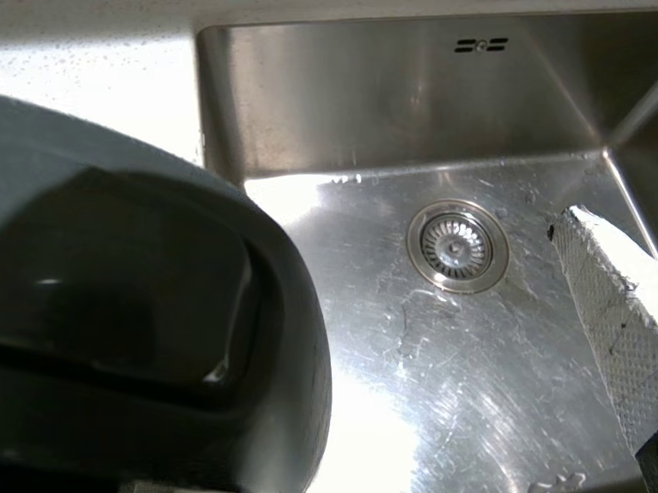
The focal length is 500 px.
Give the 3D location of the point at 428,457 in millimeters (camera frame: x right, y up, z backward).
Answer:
(92, -195, -455)

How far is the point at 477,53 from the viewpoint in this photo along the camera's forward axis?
426mm

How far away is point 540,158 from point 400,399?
324 millimetres

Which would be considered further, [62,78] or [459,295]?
[459,295]

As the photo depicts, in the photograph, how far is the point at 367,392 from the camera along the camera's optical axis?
47.5 centimetres

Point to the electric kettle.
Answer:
(64,291)

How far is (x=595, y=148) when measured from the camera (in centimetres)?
58.1

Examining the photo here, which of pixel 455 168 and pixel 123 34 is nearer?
pixel 123 34

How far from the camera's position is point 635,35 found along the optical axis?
0.44 m

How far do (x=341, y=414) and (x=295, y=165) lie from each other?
256mm

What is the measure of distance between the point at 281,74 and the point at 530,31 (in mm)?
211

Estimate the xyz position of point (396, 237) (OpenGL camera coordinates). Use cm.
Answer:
(7.4, 0.9, -53.3)

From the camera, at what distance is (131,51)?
0.34 meters

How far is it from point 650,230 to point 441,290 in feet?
0.82

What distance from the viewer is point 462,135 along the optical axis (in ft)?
1.73

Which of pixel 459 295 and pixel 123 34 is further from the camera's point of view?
pixel 459 295

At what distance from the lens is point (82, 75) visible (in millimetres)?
333

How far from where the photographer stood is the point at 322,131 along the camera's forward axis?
48.5cm
